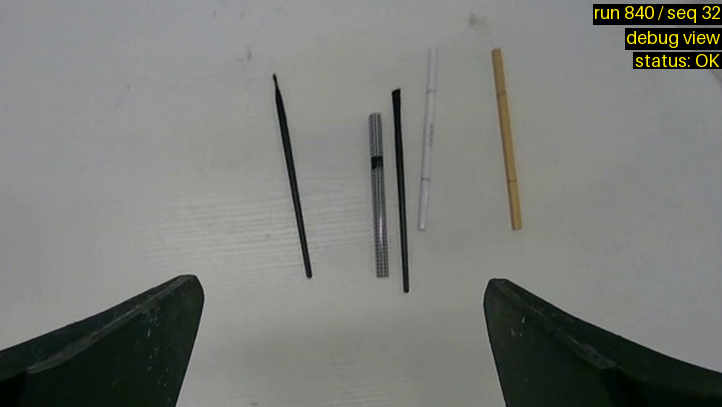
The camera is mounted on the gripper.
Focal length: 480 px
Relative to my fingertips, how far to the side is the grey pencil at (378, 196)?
0.7 inches to the right

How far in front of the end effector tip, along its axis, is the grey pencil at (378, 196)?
about 6.9 inches

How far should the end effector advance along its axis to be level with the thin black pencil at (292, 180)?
about 7.2 inches

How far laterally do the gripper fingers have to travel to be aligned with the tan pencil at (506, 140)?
4.8 inches to the right

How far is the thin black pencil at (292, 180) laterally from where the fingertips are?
1.9 inches to the left

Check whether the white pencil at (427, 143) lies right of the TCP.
yes

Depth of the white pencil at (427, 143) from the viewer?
about 15.2 inches

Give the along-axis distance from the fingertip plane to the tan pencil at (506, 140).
about 8.9 inches

